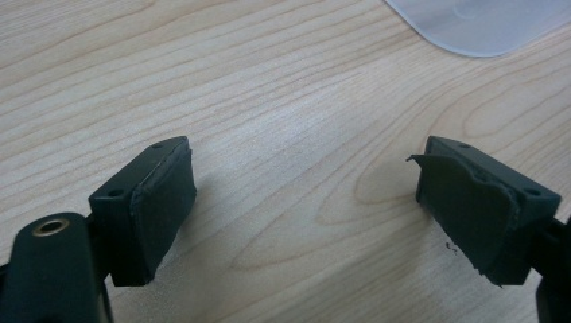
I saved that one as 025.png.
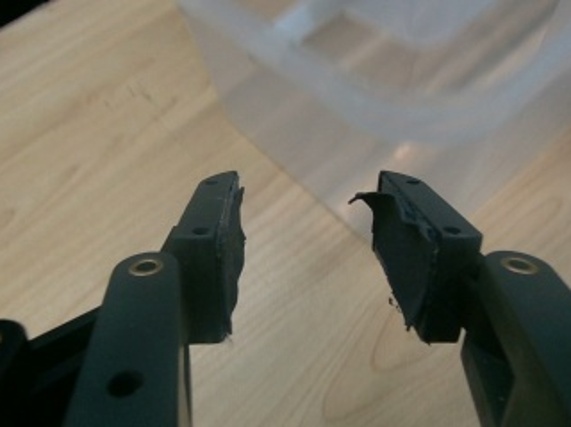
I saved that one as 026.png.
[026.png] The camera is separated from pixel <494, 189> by 0.203 m.
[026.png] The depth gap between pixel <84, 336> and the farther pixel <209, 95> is 0.211 m.
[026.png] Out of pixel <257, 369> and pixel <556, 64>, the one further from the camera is pixel <257, 369>.
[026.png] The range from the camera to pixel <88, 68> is 0.325 m.
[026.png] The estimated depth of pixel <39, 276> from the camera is 0.223 m.
